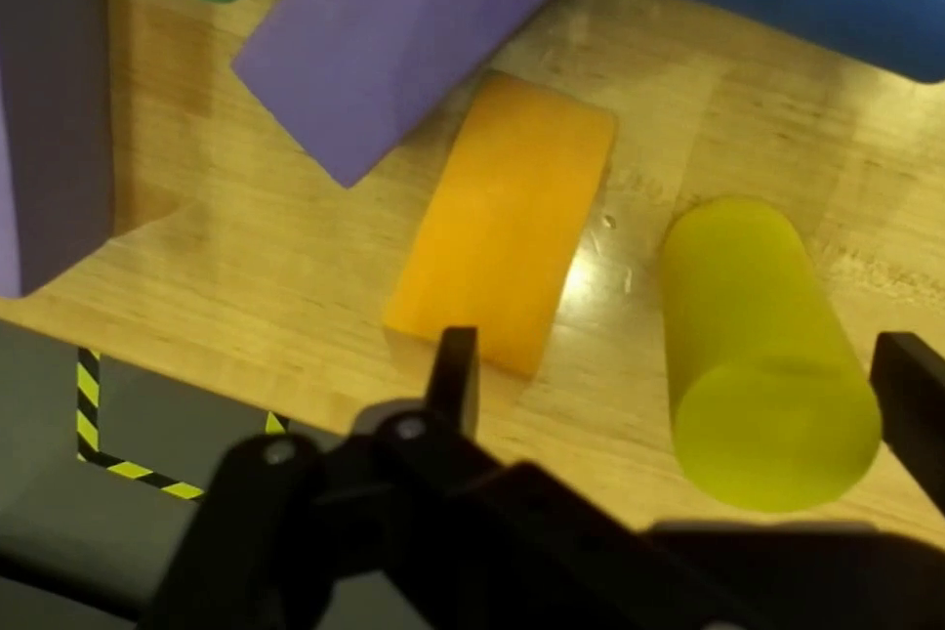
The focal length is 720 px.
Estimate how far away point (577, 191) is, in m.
0.171
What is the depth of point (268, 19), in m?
0.155
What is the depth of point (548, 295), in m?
0.161
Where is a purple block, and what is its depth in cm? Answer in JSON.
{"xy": [407, 1], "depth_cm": 14.9}
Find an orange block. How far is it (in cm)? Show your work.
Location: (511, 203)
Endpoints: (433, 196), (576, 246)
Size in pixels = √((576 - 433)² + (246 - 196)²) = 151 px
Physical size ≈ 3.6 cm
Depth = focal length · physical size / size in pixels = 720 · 3.6 / 151 = 17.2 cm
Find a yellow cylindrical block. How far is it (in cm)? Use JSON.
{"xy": [775, 418], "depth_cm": 12.1}
